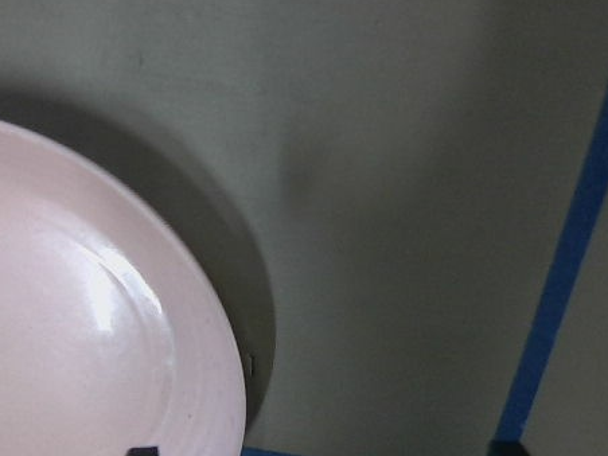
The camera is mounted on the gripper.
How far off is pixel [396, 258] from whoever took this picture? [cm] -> 21
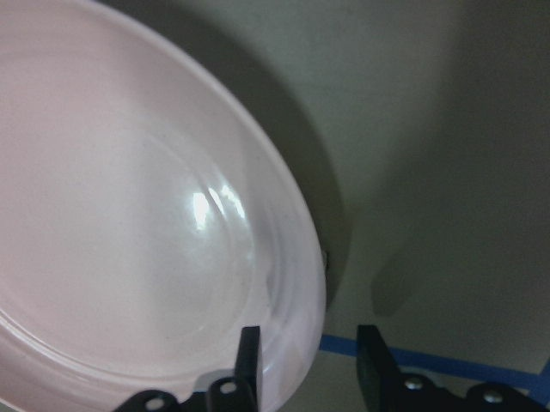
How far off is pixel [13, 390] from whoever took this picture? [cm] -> 20
